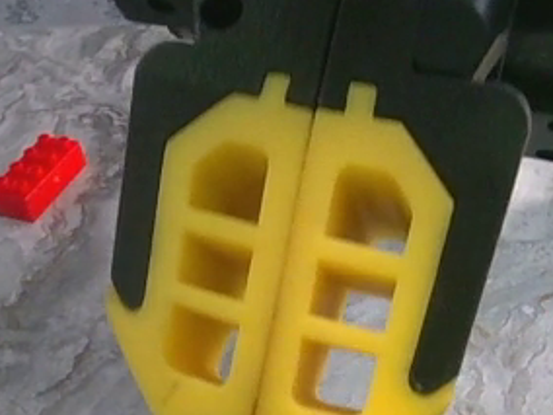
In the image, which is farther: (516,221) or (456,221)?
(516,221)

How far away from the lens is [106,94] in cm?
58.3

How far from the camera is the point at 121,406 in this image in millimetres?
355

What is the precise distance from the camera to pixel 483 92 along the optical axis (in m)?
0.097

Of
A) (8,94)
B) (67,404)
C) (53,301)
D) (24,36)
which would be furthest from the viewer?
(24,36)

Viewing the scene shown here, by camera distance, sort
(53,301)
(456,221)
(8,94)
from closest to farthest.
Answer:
(456,221), (53,301), (8,94)

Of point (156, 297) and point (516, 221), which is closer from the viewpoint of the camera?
point (156, 297)

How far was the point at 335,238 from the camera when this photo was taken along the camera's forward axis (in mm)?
105

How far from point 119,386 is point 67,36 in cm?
40.5

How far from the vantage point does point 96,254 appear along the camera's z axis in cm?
44.1

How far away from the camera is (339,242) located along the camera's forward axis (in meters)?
0.102

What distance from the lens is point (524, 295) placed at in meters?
0.384

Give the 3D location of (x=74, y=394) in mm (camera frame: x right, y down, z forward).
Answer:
(-99, 92, 363)

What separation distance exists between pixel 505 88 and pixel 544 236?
338 millimetres

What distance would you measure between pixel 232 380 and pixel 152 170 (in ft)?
0.105

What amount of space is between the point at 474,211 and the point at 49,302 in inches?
13.94

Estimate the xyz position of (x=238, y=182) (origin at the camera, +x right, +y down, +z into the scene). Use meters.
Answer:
(-0.006, -0.004, 0.112)

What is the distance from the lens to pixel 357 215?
11.0 cm

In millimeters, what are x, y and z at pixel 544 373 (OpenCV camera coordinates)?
(118, 74, 348)

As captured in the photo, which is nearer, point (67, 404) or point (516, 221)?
point (67, 404)

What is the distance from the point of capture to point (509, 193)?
97mm

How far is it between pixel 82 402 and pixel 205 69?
291mm

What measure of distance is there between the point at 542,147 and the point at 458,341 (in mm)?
59
